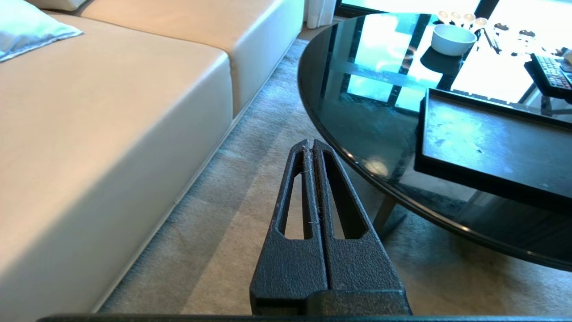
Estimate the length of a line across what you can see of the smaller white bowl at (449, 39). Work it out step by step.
Actual size ≈ 10.6 cm
Edge pixels: (432, 36), (472, 44)
Size in the image = √((472 - 432)² + (44 - 36)²) = 41 px
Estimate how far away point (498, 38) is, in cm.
92.2
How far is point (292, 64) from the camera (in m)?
1.546
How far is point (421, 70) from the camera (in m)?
0.757
